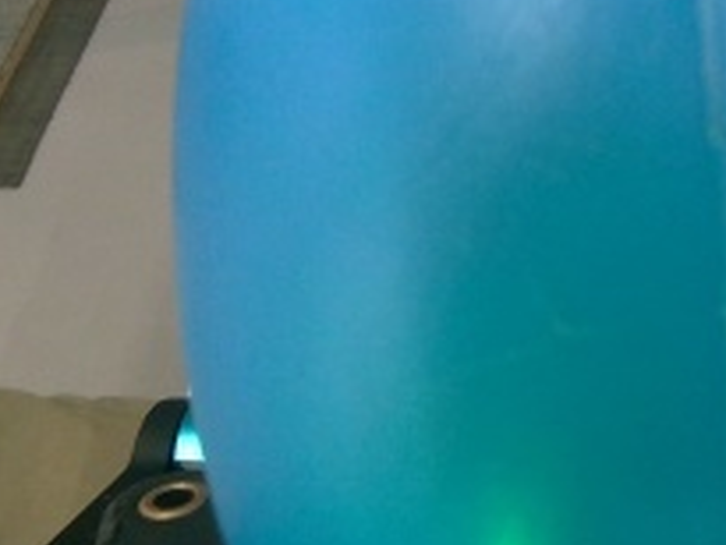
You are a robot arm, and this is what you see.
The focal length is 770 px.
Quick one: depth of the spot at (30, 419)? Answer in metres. 0.45 m.
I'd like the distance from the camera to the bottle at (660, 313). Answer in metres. 0.05 m.
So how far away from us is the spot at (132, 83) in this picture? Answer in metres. 1.42 m.
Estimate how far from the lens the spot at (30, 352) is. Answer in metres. 1.10 m.
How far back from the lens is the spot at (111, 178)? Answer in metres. 1.28 m.
